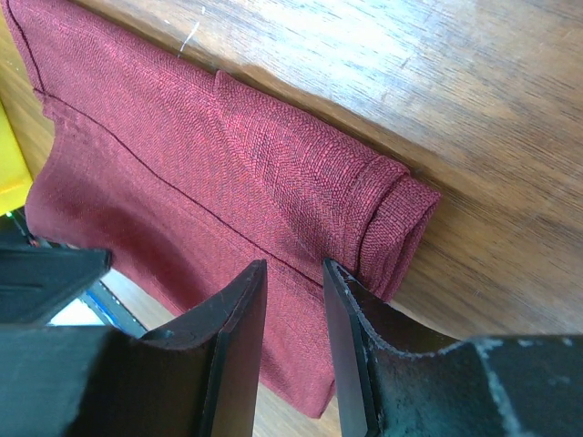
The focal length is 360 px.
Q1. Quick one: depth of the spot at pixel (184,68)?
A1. about 14.4 cm

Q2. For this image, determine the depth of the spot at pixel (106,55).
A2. about 16.7 cm

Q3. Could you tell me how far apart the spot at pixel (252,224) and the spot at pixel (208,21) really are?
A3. about 8.5 cm

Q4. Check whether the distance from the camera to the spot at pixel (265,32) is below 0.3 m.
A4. yes

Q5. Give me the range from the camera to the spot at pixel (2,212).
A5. about 38.6 cm

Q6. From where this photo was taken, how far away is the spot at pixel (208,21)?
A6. about 13.4 cm

